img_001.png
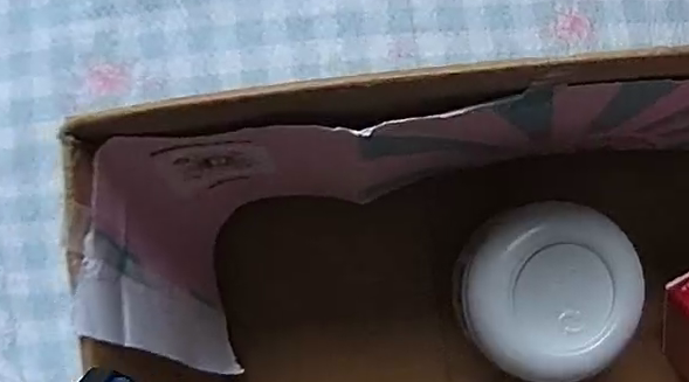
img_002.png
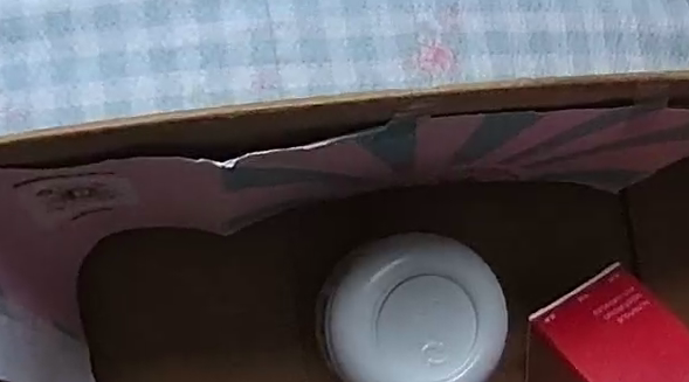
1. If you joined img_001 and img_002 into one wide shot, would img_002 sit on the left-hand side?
no
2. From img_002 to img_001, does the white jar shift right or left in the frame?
right
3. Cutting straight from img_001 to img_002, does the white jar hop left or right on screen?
left
